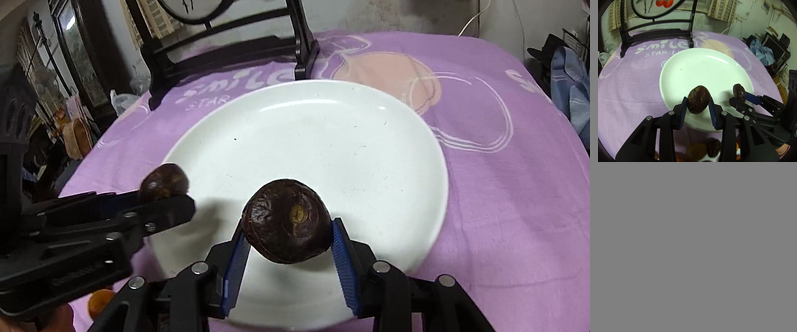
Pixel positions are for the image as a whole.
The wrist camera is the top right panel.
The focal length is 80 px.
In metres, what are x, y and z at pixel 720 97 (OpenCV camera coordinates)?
(0.058, 0.046, 0.186)

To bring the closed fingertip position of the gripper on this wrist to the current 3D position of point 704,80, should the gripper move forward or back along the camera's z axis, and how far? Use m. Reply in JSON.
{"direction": "forward", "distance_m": 0.079}

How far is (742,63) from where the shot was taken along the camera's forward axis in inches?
11.66

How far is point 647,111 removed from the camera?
132mm

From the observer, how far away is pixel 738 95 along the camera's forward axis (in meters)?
0.13

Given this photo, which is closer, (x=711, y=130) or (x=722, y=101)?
(x=711, y=130)

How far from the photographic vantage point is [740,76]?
23.1cm

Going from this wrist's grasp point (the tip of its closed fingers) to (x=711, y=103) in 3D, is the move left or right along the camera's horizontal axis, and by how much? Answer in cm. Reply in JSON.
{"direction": "right", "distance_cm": 2.0}

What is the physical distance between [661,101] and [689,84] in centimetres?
8.2

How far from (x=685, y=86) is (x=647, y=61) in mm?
158

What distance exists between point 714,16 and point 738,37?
0.67 metres

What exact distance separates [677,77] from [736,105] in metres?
0.15

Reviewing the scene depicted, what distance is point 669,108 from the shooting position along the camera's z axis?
0.12 meters

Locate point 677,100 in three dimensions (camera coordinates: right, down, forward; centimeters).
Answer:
(-4.3, 4.5, 15.6)

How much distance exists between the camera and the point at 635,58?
0.21 metres

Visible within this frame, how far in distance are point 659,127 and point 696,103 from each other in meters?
0.06

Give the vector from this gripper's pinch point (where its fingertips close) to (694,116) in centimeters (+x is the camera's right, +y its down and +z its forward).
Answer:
(-0.6, 3.9, 1.0)

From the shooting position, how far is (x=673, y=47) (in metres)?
0.28

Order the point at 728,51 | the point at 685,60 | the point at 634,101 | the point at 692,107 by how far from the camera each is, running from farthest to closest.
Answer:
1. the point at 728,51
2. the point at 685,60
3. the point at 634,101
4. the point at 692,107

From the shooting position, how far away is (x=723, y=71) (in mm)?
244

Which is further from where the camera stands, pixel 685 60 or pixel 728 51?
pixel 728 51

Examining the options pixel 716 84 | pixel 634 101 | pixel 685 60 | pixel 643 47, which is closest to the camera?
pixel 634 101

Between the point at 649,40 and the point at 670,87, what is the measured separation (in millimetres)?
298

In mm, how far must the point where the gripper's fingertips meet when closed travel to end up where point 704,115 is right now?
47

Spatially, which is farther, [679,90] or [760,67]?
[760,67]

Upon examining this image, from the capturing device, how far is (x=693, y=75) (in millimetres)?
214

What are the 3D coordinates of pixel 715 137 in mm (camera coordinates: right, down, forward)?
(39, 126, 126)
